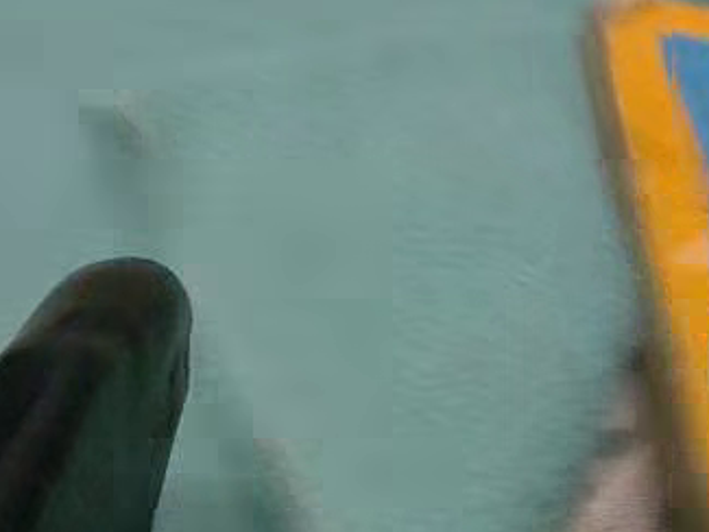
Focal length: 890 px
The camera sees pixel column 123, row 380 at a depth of 8.0 centimeters.
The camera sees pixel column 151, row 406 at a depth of 8.9 centimeters.
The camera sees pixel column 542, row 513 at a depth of 12.7 centimeters.
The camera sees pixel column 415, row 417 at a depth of 13.1 centimeters.
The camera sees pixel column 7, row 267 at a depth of 15.0 centimeters.
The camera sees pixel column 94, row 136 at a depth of 16.9 centimeters.
